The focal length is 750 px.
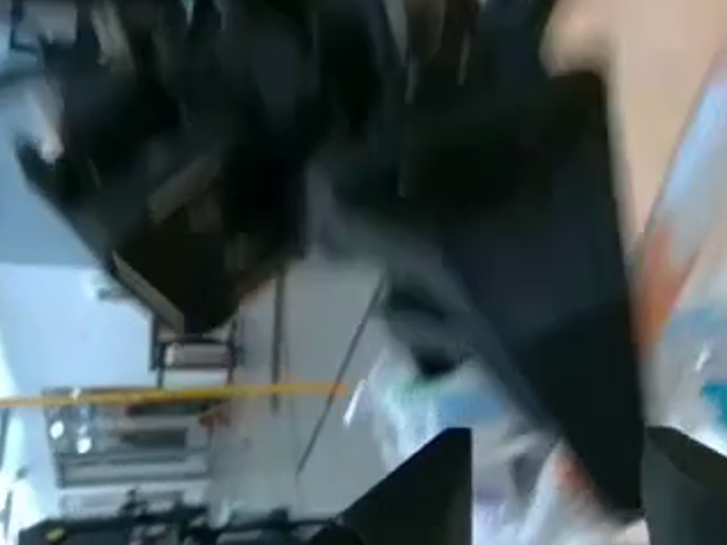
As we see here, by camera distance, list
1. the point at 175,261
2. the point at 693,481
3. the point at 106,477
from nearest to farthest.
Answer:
the point at 693,481 < the point at 175,261 < the point at 106,477

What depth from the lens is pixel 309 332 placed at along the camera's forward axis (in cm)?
465.8

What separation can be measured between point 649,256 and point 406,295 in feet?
0.933

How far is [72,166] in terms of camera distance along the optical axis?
163mm

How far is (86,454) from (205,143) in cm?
468.0

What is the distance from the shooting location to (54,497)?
423.2 centimetres

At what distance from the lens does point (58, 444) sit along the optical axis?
4.384m

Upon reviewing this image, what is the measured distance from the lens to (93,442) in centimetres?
449.1

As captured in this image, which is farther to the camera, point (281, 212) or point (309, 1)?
point (281, 212)

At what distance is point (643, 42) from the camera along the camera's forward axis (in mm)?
427

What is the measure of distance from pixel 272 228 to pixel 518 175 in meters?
0.070

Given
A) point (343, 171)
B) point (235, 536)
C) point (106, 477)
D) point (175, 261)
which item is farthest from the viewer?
point (106, 477)

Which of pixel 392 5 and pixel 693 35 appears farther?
pixel 693 35

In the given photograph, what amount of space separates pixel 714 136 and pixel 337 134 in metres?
0.282

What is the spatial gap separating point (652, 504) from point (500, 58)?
8.3cm

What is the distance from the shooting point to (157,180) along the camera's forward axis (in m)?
0.164

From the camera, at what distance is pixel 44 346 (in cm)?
454.5

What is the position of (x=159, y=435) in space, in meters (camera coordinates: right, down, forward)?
(-1.196, 0.986, 4.651)

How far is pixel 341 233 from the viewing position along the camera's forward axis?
143 mm

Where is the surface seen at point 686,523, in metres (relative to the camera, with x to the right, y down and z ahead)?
(0.037, 0.029, 0.080)

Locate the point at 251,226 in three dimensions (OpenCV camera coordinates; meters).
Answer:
(-0.025, -0.011, 0.184)

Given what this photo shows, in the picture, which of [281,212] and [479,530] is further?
[479,530]

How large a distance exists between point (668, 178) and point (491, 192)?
0.298 meters
